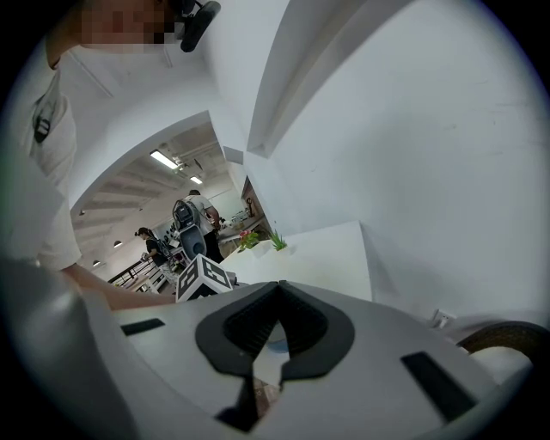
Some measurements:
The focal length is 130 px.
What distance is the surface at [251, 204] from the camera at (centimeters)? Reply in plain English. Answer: Relative to the camera, the surface at [251, 204] sits at a depth of 369.3 cm.
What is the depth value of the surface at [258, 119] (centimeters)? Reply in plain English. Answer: Relative to the camera, the surface at [258, 119] sits at a depth of 67.2 cm.
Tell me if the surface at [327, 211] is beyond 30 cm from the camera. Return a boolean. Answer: true
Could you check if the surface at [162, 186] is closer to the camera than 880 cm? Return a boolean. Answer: true
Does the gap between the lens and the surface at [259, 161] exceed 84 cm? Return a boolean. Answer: true
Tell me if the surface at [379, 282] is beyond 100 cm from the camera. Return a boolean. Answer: false
